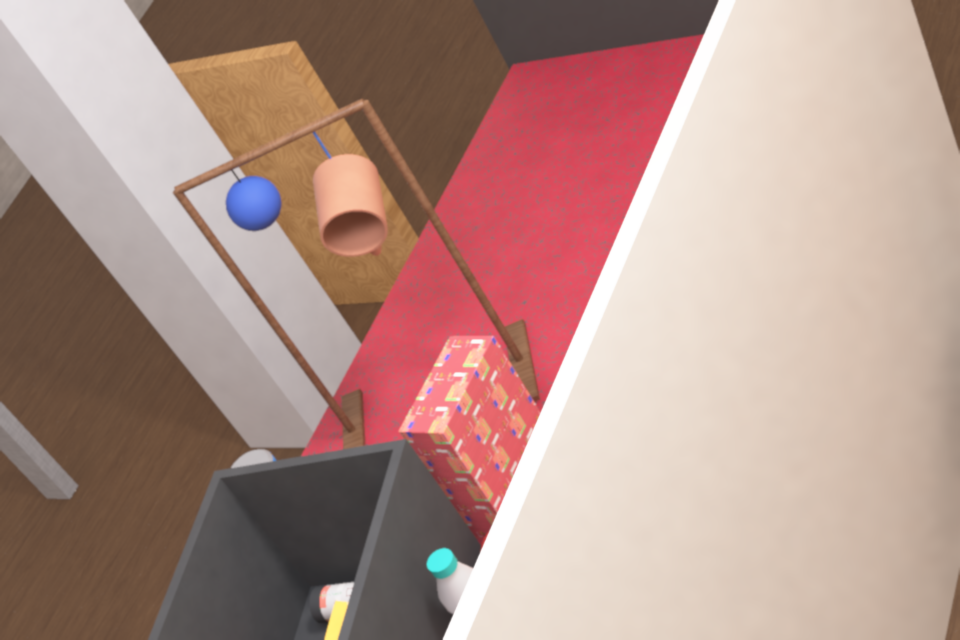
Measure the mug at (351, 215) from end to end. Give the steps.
True size ≈ 11.9 cm
Endpoints: (343, 155), (357, 255)
Size in pixels = √((357 - 343)² + (255 - 155)²) = 101 px
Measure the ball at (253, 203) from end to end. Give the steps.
True size ≈ 6.4 cm
Endpoints: (253, 176), (253, 230)
Size in pixels = 230 - 176 = 54 px
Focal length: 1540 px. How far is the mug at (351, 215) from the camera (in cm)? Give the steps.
Distance = focal length × true size / size in pixels = 1540 × 11.9 / 101 = 181.4 cm
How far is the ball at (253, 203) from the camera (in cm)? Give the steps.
Distance = focal length × true size / size in pixels = 1540 × 6.4 / 54 = 182.5 cm
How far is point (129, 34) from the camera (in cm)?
282.9
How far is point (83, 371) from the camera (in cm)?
390.1
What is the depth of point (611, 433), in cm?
145.7
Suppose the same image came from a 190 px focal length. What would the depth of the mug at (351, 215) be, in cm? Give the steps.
Distance = focal length × true size / size in pixels = 190 × 11.9 / 101 = 22.4 cm
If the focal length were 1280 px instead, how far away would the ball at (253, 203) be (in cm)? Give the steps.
Distance = focal length × true size / size in pixels = 1280 × 6.4 / 54 = 151.7 cm
